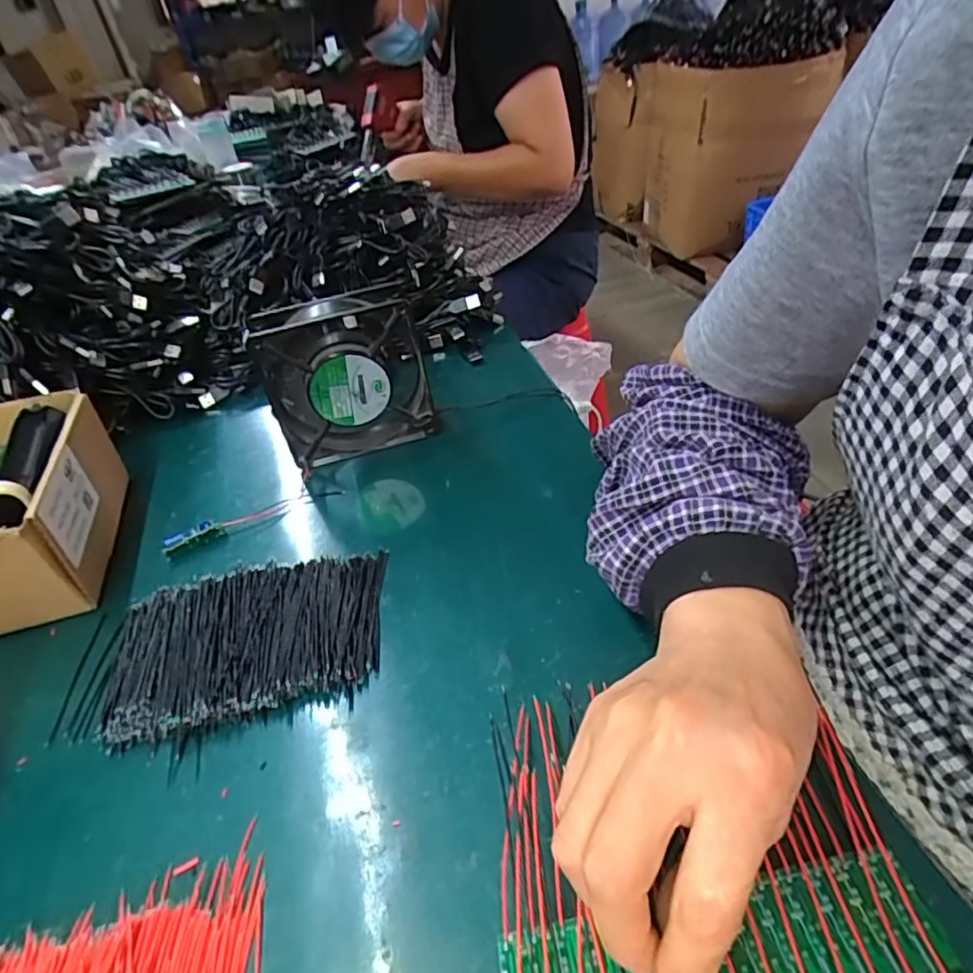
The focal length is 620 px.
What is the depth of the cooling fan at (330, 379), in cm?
49.2
